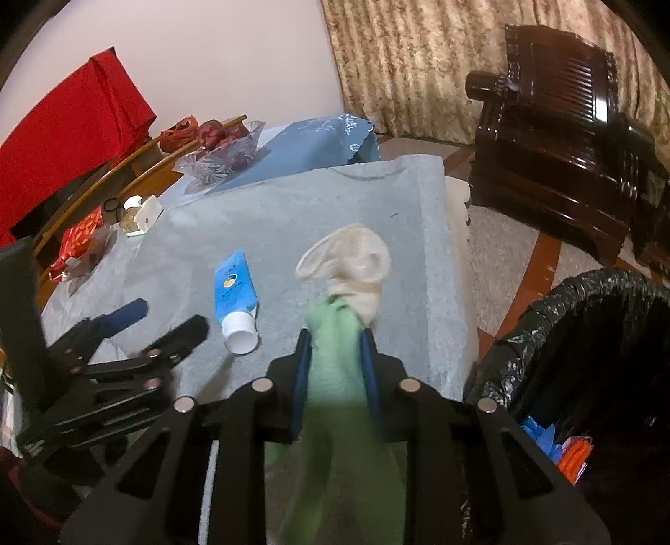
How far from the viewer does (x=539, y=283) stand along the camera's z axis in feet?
2.276

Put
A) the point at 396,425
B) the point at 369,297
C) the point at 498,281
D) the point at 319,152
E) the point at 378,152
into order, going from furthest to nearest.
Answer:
1. the point at 378,152
2. the point at 498,281
3. the point at 319,152
4. the point at 369,297
5. the point at 396,425

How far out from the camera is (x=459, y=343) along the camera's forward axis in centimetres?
14.0

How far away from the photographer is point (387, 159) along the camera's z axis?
5.266ft

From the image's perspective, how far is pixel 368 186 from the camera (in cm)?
31.3

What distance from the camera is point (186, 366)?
19.9 cm

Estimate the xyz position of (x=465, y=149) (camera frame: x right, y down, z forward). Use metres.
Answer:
(0.945, -0.912, 1.535)

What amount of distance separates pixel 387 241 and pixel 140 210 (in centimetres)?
56.9

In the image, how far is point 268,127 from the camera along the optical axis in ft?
5.581

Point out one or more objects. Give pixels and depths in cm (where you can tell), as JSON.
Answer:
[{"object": "green-and-white cloth", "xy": [348, 268], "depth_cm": 12.9}, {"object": "black-lined bin", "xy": [586, 319]}]

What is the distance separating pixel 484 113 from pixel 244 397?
122.9 centimetres

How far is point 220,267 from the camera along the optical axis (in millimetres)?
286

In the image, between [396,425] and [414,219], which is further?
[414,219]

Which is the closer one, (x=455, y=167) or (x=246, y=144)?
(x=246, y=144)

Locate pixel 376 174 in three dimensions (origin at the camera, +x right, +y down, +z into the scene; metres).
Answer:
(0.054, -0.132, 0.319)

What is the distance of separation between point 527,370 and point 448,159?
167.9 cm

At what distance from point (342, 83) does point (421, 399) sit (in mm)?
2572

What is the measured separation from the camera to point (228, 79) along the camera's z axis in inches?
50.31
